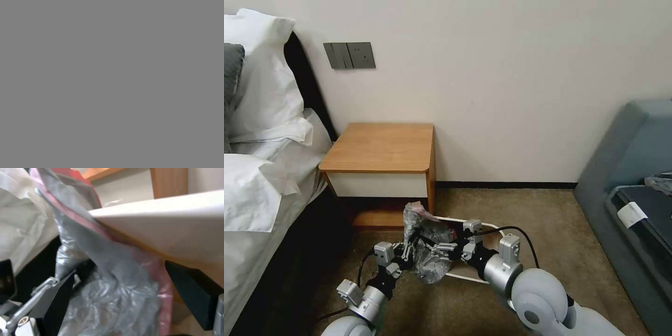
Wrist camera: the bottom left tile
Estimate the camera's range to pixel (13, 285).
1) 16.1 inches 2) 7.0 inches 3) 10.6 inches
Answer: 2
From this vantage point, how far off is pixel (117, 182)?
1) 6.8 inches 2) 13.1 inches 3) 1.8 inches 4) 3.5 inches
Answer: 2
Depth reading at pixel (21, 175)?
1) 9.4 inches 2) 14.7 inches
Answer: 2
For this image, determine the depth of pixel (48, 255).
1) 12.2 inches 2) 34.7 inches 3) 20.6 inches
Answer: 3
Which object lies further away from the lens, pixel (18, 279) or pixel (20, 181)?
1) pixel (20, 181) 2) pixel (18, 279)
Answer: 2
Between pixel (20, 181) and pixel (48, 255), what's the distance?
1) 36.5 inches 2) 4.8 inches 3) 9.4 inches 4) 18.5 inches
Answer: 3
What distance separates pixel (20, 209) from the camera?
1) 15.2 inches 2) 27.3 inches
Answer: 1
